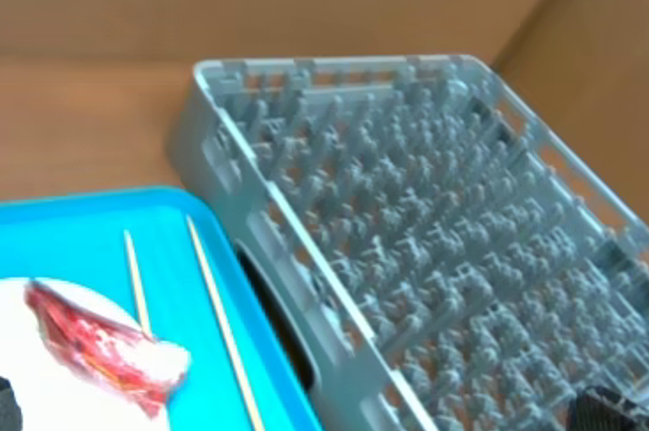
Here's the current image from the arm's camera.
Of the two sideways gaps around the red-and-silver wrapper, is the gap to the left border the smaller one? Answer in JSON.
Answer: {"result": "yes"}
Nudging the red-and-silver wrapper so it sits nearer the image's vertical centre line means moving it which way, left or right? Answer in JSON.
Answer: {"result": "right"}
